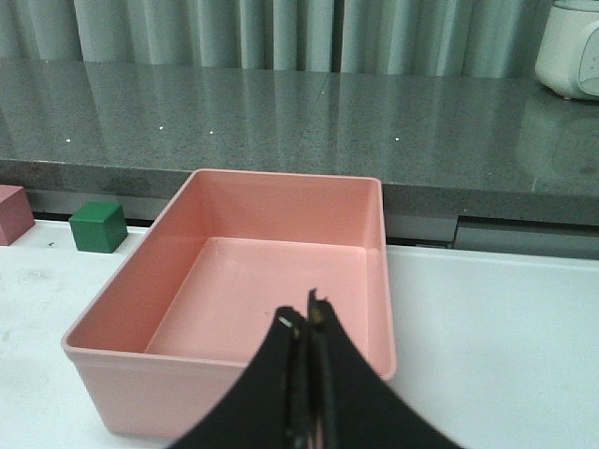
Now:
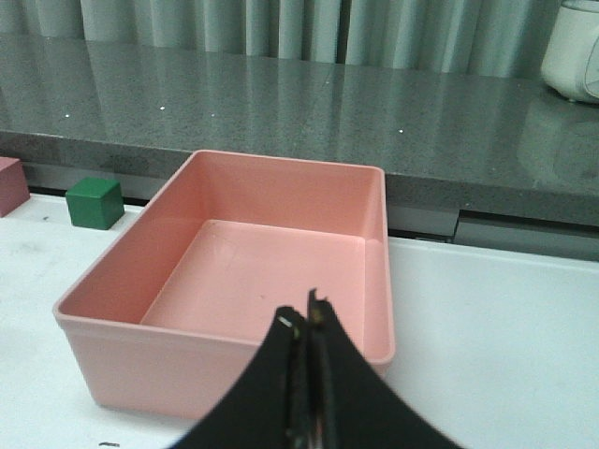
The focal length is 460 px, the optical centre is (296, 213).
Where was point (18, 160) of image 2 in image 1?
[21, 188]
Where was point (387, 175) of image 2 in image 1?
[385, 185]
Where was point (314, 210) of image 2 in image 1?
[315, 222]
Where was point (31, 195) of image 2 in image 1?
[36, 222]
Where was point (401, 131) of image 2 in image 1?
[397, 139]
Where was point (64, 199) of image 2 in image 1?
[68, 224]
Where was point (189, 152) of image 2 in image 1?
[189, 171]
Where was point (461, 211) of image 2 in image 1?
[460, 217]
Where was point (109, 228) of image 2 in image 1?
[113, 251]
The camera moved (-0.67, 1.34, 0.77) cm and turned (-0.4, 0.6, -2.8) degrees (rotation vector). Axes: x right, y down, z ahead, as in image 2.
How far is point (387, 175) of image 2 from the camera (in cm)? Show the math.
In image 1: (385, 185)
Lens distortion: small
With the camera's turn undone = (385, 185) rotated by (0.4, -0.6, 2.8) degrees = (381, 186)
Disparity in y = 186 - 175 = 11 px
Pixels from centre = 186 - 213 = -27 px
Depth = (focal length × move down - pixels from centre × move ahead) / disparity = (460 × 1.34 - (-27) × 0.77) / 11 = (616.4 - (-20.79)) / 11 = 637.19 / 11 = 57.9 cm
